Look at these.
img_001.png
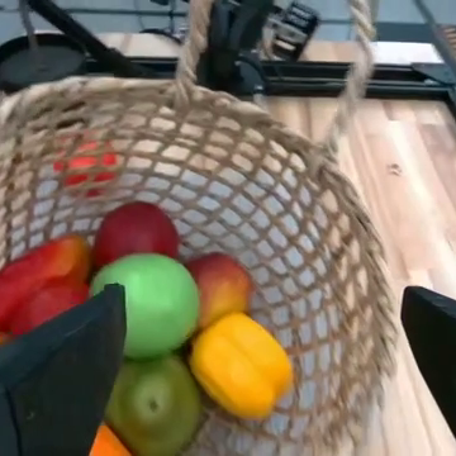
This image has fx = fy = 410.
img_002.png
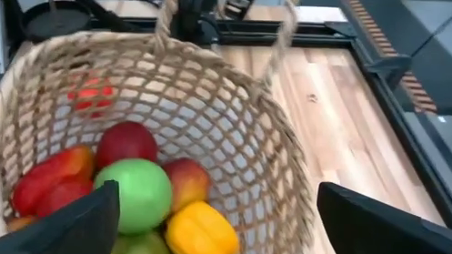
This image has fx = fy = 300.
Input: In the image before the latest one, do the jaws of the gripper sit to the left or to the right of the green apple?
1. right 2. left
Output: 1. right
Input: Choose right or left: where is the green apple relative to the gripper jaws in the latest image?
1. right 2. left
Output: 2. left
